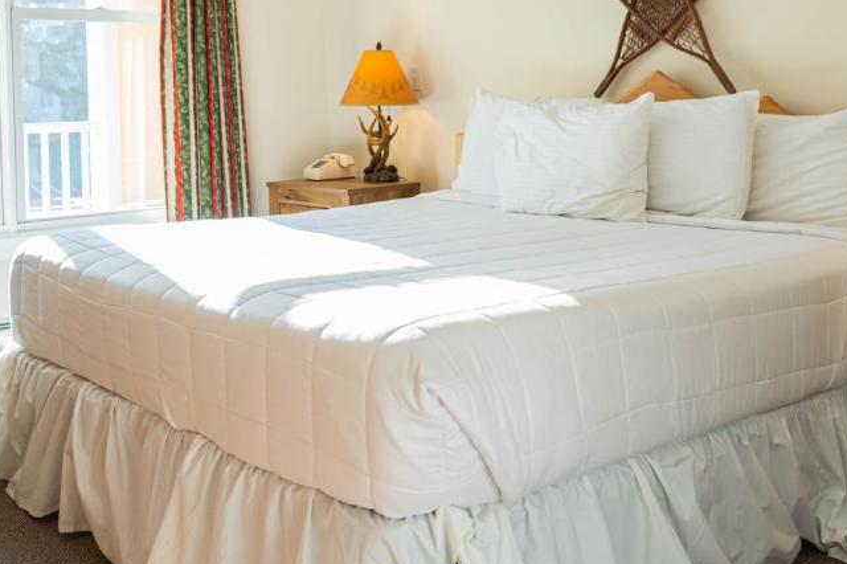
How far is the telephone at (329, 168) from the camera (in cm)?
478.1
